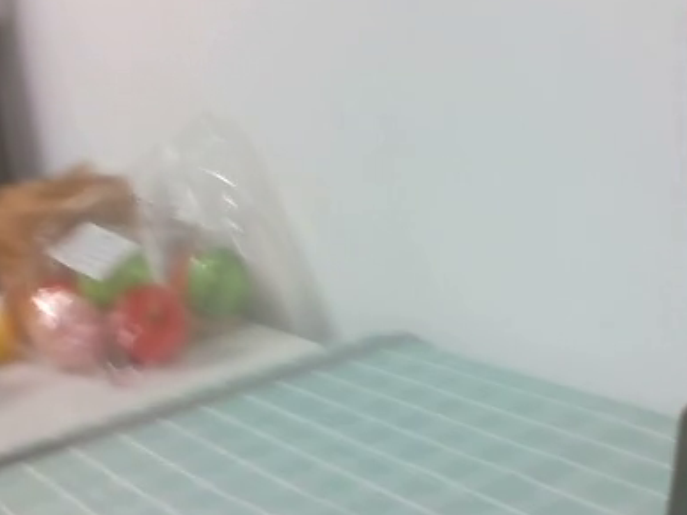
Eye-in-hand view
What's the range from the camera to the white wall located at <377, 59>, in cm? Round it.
Close to 94 cm.
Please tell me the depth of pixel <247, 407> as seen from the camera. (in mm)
Depth: 874 mm.
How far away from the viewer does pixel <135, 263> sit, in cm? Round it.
The depth is 108 cm.
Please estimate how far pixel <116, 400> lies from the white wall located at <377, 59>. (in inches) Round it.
approx 15 in
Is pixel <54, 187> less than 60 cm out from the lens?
Nope.
